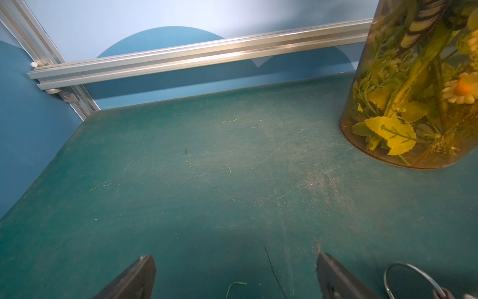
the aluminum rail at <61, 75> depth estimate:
12.1 inches
